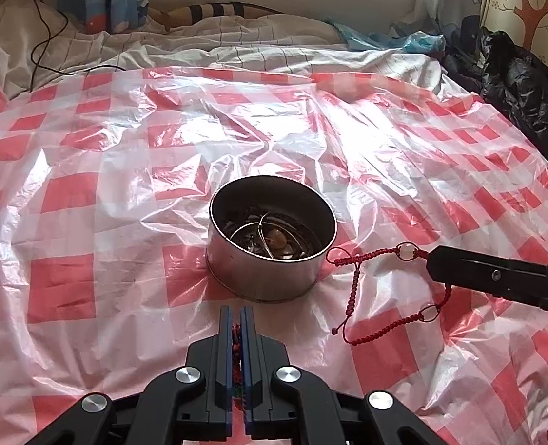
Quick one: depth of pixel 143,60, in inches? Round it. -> 21
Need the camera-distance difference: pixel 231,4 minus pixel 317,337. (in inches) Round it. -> 24
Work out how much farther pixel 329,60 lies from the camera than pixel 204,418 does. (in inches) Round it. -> 23
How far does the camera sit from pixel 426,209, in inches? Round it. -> 12
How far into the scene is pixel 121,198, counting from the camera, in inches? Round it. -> 10
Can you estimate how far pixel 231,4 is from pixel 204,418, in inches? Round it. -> 43
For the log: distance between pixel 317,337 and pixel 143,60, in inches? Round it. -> 25
